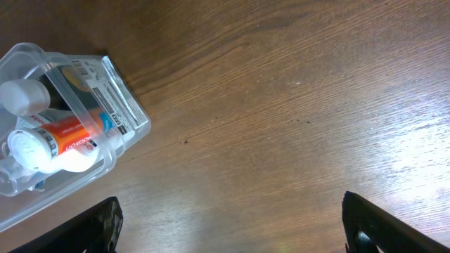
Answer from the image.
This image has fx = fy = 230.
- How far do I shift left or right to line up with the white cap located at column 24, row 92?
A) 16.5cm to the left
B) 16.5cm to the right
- A)
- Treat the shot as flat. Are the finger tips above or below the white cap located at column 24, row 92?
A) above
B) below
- B)
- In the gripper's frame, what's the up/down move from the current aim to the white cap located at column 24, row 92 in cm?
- 1.8cm up
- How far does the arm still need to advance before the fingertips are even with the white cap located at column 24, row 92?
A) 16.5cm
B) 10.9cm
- B)
